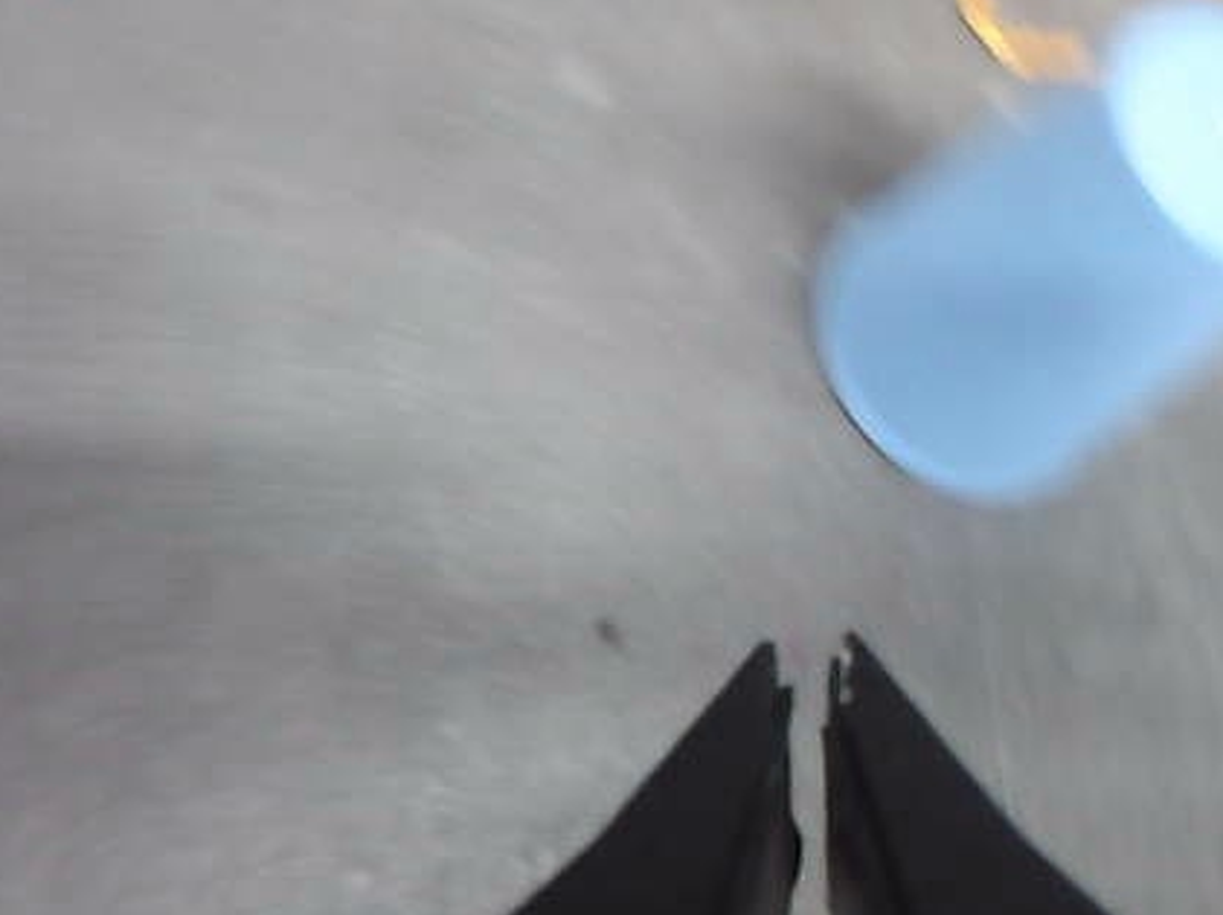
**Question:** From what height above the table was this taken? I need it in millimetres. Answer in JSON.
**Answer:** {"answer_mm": 280}

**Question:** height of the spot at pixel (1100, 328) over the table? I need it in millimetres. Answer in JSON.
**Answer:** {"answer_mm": 76}

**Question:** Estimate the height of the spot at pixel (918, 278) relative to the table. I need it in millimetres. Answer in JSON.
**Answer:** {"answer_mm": 42}

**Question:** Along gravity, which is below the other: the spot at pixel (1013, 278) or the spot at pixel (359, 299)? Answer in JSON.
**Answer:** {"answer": "spot at pixel (359, 299)"}

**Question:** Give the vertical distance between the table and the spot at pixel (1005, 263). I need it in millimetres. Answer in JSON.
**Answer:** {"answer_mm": 69}

